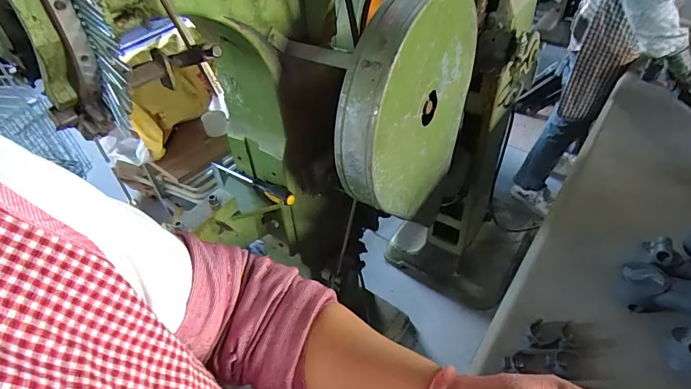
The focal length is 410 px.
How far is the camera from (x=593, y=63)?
1.393 metres

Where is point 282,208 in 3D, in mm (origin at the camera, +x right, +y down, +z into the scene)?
(-129, 29, 839)

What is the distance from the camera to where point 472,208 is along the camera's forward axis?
1477 mm

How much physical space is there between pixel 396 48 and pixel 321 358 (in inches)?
17.31

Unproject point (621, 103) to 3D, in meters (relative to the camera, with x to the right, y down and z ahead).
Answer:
(0.759, -0.250, 1.115)

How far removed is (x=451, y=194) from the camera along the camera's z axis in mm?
1225

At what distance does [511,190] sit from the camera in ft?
6.548

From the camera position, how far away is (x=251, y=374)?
0.318m

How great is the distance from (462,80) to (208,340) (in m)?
0.759

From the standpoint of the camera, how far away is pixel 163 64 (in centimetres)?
49.9

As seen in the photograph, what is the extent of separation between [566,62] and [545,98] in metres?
0.245

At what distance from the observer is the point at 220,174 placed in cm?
96.1

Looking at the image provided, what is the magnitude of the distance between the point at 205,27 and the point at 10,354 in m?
0.569

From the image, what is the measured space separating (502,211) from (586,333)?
112.3 centimetres

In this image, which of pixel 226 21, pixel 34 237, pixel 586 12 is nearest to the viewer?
pixel 34 237

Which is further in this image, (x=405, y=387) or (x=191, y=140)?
(x=191, y=140)

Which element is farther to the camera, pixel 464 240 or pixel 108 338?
pixel 464 240

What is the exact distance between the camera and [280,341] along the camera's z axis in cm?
31.0

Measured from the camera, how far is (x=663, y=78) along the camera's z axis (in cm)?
119.1

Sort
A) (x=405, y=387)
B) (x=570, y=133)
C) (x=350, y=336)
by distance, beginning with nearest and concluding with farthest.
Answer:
(x=405, y=387)
(x=350, y=336)
(x=570, y=133)

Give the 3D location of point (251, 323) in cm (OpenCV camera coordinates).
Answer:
(-7.3, 10.0, 31.7)

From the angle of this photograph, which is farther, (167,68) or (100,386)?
(167,68)
